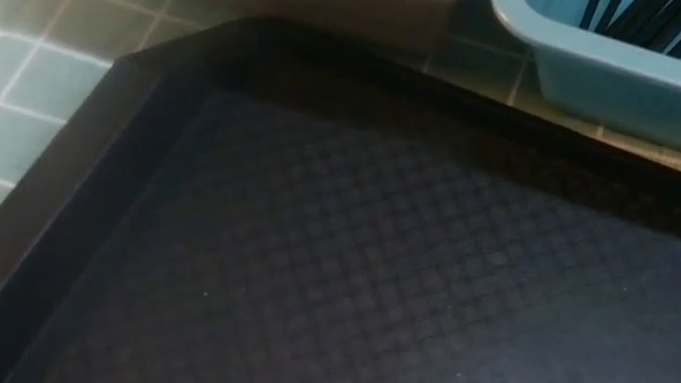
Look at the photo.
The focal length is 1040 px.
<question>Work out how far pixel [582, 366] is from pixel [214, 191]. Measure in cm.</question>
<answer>About 19.0cm.</answer>
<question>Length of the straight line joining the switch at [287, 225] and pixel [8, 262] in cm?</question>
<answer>No switch in view, so I can't say.</answer>
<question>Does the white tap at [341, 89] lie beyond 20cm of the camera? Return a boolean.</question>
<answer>I can't see the white tap here.</answer>
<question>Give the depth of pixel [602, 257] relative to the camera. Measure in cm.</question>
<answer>47.7cm from the camera.</answer>
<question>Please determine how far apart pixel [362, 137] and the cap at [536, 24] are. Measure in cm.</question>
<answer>I can't tell, because I don't see any cap.</answer>
